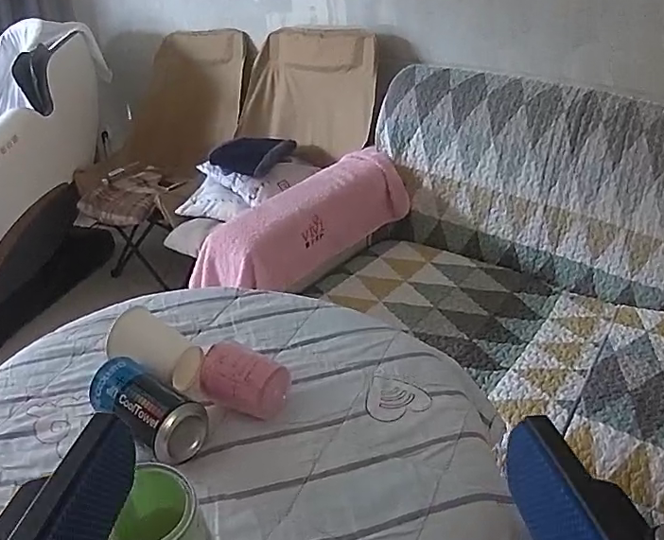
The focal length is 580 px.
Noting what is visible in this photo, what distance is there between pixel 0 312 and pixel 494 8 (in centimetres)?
187.8

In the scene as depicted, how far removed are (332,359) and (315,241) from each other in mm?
754

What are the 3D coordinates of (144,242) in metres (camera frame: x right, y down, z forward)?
(-0.729, -0.107, 2.191)

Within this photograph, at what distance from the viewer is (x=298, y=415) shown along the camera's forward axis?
1.791 ft

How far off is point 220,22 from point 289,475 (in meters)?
1.959

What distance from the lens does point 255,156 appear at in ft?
5.627

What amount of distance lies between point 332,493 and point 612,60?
52.00 inches

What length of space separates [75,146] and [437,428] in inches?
78.98

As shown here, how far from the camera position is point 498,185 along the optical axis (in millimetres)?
1403

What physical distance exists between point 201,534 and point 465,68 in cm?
151.5

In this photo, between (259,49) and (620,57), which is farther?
(259,49)

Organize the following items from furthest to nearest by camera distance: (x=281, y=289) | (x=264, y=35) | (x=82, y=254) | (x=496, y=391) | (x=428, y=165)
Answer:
1. (x=82, y=254)
2. (x=264, y=35)
3. (x=428, y=165)
4. (x=281, y=289)
5. (x=496, y=391)

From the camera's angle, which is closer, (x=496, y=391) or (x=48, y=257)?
(x=496, y=391)

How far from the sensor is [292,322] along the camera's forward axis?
0.684 meters

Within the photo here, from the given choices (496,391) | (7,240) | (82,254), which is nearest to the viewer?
(496,391)

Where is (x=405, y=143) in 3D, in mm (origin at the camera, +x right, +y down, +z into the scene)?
(196, -338, 1527)

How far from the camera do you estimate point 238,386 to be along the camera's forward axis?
0.524 meters

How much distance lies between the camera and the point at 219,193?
1725mm

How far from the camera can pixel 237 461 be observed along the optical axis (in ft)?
1.641

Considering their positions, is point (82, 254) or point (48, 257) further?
point (82, 254)

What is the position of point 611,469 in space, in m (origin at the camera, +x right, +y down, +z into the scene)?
(0.465, 0.330, 0.851)

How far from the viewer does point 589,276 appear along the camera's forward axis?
130.3 cm

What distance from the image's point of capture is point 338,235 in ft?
4.641
